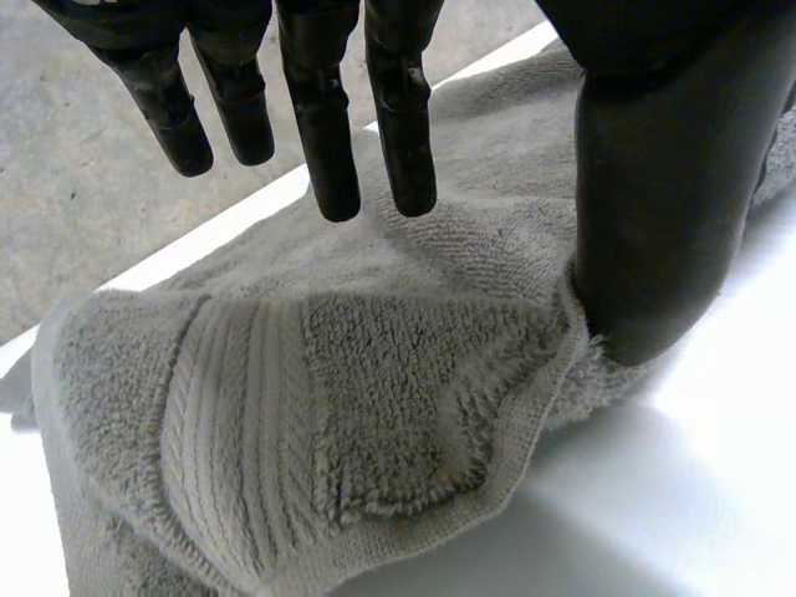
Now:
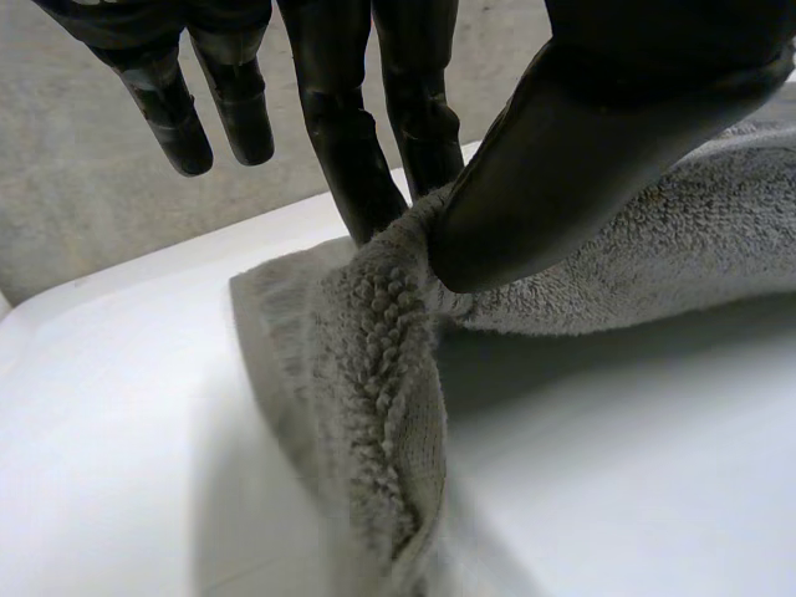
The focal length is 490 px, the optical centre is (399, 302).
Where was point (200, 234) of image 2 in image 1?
[31, 326]
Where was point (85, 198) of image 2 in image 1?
out of view
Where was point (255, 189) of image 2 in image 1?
[85, 260]
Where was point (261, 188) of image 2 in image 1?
[92, 257]
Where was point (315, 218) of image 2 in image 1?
[156, 274]
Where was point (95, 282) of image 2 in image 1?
out of view
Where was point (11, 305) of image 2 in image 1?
out of view
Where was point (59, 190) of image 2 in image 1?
out of view
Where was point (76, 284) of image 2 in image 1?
out of view
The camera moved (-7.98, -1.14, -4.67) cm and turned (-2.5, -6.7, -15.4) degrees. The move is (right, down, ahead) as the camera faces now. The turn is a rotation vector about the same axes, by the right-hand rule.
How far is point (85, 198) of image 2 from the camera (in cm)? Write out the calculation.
Same point in image 1: out of view, so can't triangulate
Depth by eye ≈ 58.5 cm
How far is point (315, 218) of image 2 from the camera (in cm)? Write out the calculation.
Same point in image 1: (156, 274)
Lens distortion: small
With the camera's turn undone = (156, 274) rotated by (2.5, 6.7, 15.4) degrees = (240, 201)
Shift in x = 240 - 315 = -75 px
Pixels from centre = 240 - 399 = -159 px
Depth = (focal length × move right - pixels from centre × move ahead) / shift = (490 × (-7.98) - (-159) × (-4.67)) / (-75) = (-3910.2 - 742.53) / (-75) = -4652.73 / (-75) = 62.0 cm
